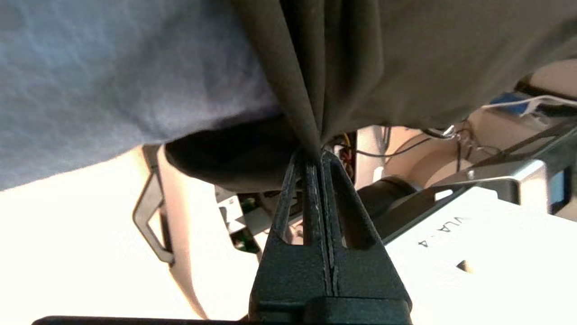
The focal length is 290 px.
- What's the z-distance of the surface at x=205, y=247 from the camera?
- 0.558 metres
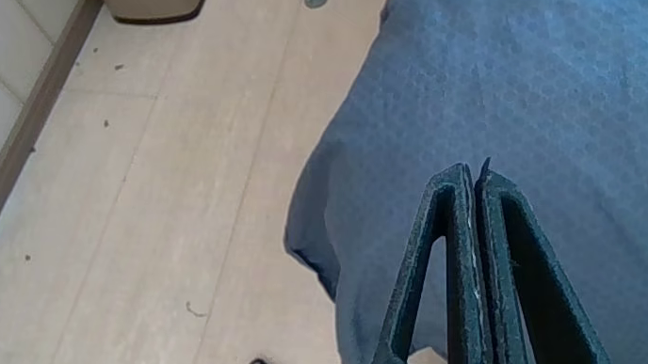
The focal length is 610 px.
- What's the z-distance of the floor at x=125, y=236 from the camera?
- 1.002 metres
